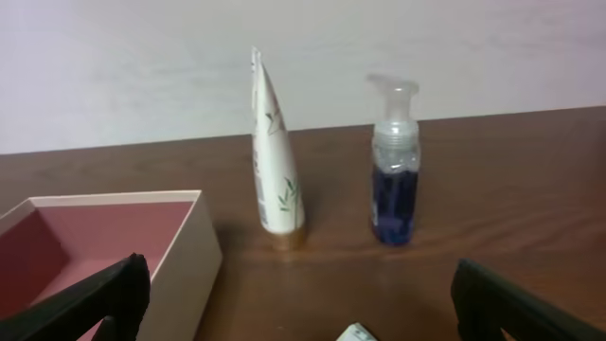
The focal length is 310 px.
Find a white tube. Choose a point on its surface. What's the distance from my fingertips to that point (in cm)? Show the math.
Where the fingertips would meet: at (299, 282), depth ≈ 9.5 cm
White tube: at (276, 181), depth ≈ 29.6 cm
Ahead = object depth − fingertip depth = 29.6 − 9.5 = 20.1 cm
Right of the fingertips ≈ -2.2 cm
Down from the fingertips ≈ -2.3 cm
Distance = √(ahead² + right² + down²) = √(20.1² + (-2.2)² + (-2.3)²) = 20.4 cm
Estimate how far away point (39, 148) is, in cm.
65.6
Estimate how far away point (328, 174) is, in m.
0.466
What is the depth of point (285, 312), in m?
0.276
